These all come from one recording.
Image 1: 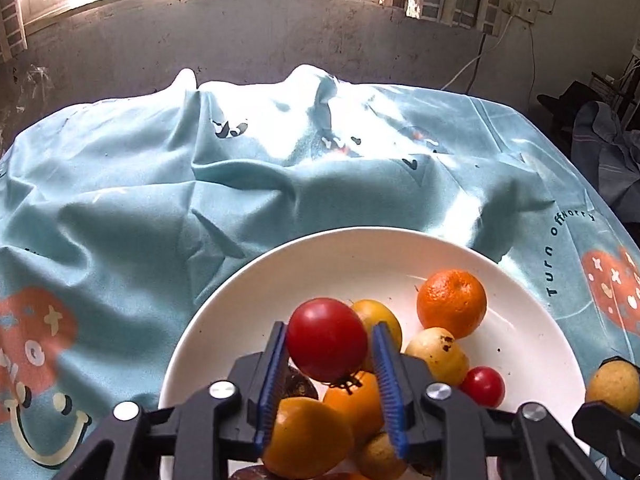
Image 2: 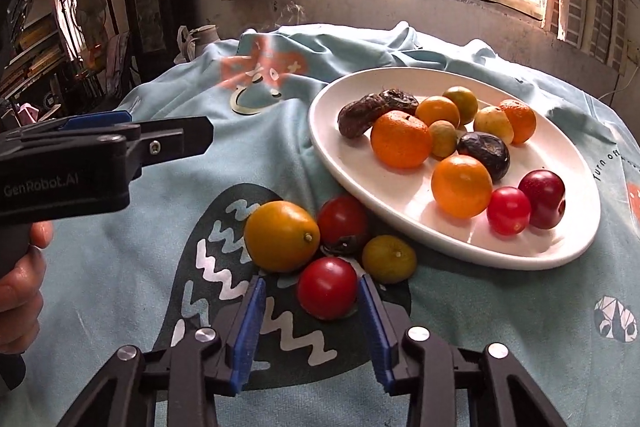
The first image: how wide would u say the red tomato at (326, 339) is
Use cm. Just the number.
2.8

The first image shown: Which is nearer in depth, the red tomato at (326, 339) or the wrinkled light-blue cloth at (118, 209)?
red tomato

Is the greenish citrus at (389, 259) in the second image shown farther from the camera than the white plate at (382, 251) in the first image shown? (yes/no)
No

